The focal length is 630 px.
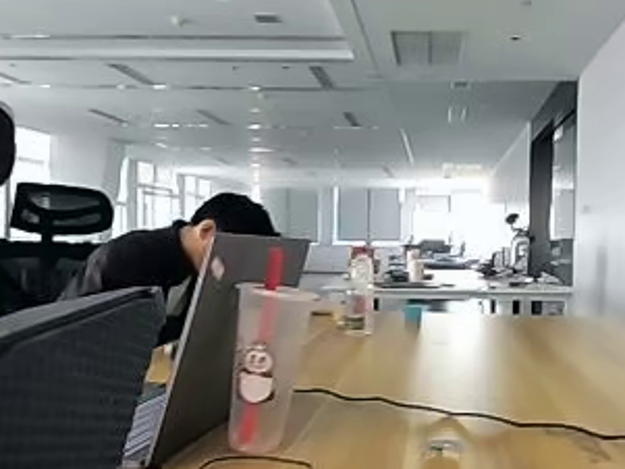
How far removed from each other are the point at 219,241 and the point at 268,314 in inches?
3.74

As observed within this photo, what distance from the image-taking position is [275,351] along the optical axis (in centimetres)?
68.3

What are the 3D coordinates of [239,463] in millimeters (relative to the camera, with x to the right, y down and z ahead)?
(-72, 234, 651)

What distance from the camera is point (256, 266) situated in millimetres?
701

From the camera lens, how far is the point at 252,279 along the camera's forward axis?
0.703 meters

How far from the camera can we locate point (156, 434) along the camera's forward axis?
2.099 ft

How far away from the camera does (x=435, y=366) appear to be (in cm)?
110.0

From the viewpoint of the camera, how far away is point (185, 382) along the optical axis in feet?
2.165

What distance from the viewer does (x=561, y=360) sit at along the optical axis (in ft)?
3.652

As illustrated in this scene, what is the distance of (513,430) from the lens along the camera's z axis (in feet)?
2.329

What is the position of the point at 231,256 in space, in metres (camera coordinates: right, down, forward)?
(-0.080, 0.023, 0.666)

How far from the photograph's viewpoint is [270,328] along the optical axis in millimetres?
682

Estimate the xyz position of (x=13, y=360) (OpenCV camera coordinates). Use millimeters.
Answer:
(-29, 13, 68)
